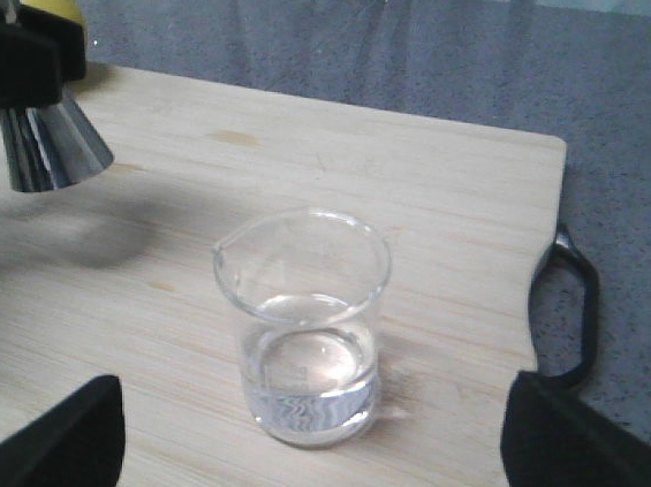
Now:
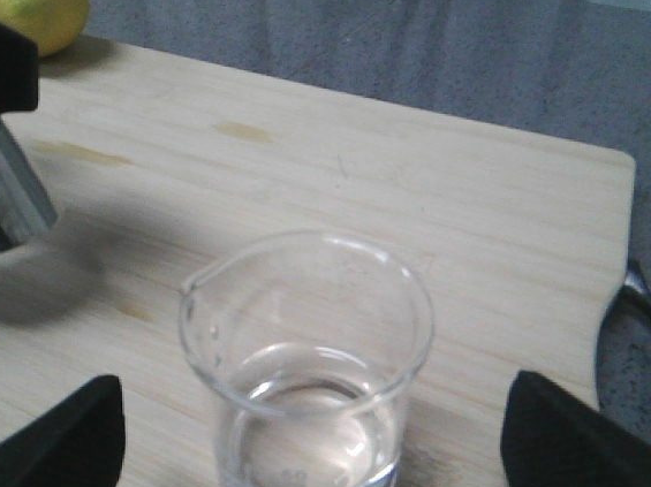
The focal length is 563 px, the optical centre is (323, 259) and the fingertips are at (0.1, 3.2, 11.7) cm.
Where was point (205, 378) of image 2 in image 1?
[238, 304]
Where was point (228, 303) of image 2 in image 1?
[245, 262]
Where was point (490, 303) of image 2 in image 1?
[445, 262]
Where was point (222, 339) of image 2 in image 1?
[243, 285]
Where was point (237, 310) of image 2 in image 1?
[252, 267]
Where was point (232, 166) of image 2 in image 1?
[227, 167]
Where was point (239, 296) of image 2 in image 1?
[251, 258]
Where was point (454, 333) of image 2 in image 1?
[418, 286]
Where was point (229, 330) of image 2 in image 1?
[246, 281]
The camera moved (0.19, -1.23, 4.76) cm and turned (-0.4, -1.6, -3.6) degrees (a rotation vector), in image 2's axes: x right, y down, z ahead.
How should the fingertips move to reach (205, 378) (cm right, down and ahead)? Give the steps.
Same point in image 1: (238, 304)
Lens distortion: small
Without the rotation = (238, 304) rotated by (0.4, 1.6, 3.6) degrees = (252, 295)
Shift in y = 295 - 378 = -83 px
Pixels from centre = 295 - 259 = 36 px
Depth = (focal length × move down - pixels from centre × move ahead) / shift = (563 × (-1.23) - 36 × 4.76) / (-83) = (-692.49 - 171.36) / (-83) = -863.85 / (-83) = 10.4 cm
Right of the camera = (x - centre x) × depth / focal length = (205 - 323) × 10.4 / 563 = -2.2 cm
Down from the camera = (y - centre y) × depth / focal length = (378 - 259) × 10.4 / 563 = 2.2 cm
From the fingertips = (right, down, depth) - fingertips = (-2.2, 2.2, 10.4) - (0.1, 3.2, 11.7) = (-2.3, -1.0, -1.3) cm
Between the fingers? maybe
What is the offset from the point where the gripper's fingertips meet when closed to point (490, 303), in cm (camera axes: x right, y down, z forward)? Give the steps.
Same point in image 1: (445, 262)
Lens distortion: small
Without the rotation = (445, 262) rotated by (0.4, 1.6, 3.6) degrees = (461, 266)
Shift in y = 266 - 303 = -37 px
Pixels from centre = 266 - 259 = 7 px
Depth = (focal length × move down - pixels from centre × move ahead) / shift = (563 × (-1.23) - 7 × 4.76) / (-37) = (-692.49 - 33.32) / (-37) = -725.81 / (-37) = 19.6 cm
Right of the camera = (x - centre x) × depth / focal length = (490 - 323) × 19.6 / 563 = 5.8 cm
Down from the camera = (y - centre y) × depth / focal length = (303 - 259) × 19.6 / 563 = 1.5 cm
From the fingertips = (right, down, depth) - fingertips = (5.8, 1.5, 19.6) - (0.1, 3.2, 11.7) = (5.7, -1.7, 7.9) cm
Between the fingers? no
